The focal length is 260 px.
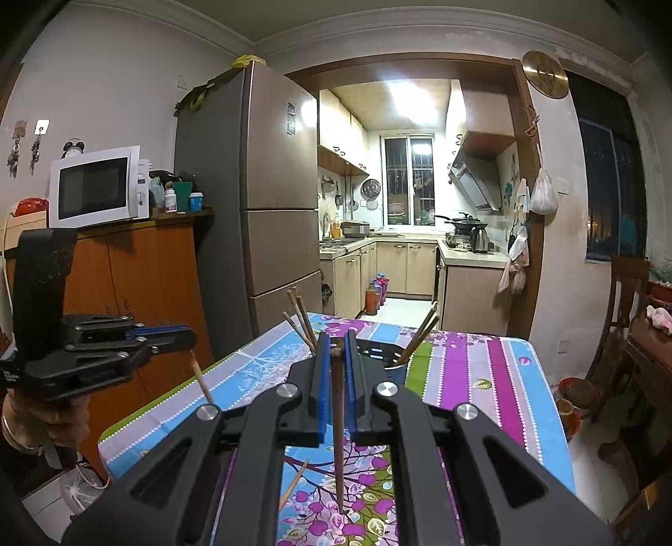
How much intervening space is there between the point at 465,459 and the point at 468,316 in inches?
73.20

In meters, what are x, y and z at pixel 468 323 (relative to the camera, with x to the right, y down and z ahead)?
(0.939, 0.326, 1.671)

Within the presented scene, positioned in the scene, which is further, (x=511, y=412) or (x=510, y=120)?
(x=510, y=120)

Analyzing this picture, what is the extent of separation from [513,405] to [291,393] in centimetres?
51.8

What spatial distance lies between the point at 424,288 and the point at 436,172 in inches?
65.06

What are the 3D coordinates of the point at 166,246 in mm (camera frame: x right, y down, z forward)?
(-676, -125, 852)

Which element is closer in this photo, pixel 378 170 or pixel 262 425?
pixel 262 425

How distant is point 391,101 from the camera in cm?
229.9

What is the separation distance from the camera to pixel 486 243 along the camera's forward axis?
184.6 cm

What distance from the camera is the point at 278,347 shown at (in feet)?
2.213

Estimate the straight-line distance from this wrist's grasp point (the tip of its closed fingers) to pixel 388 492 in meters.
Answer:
0.293

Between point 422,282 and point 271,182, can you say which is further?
point 422,282

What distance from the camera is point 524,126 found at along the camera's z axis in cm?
105.4

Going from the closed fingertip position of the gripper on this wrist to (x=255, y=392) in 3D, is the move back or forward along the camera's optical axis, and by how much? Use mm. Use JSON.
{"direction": "forward", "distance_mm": 355}

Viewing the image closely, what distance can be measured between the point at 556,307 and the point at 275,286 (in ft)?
5.328

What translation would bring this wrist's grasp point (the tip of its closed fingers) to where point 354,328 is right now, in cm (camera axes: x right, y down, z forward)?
(5.0, 12.0, 65.6)

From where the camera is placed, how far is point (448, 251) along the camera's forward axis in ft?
6.242

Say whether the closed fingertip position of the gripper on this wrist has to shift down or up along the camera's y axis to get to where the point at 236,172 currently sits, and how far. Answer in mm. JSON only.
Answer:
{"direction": "up", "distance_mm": 469}

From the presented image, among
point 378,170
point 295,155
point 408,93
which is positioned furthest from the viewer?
point 378,170

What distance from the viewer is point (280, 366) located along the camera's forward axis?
1.921 ft

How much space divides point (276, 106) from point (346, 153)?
1.633m

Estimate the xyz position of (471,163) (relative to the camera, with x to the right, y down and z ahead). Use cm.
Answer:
(120.5, -103.0, 192.5)

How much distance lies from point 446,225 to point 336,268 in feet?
6.978

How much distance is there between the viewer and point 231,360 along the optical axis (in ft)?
1.967

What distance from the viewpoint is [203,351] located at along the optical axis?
106.4cm

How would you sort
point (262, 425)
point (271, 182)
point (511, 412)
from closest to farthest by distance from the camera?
1. point (262, 425)
2. point (511, 412)
3. point (271, 182)

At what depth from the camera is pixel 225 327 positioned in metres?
1.148
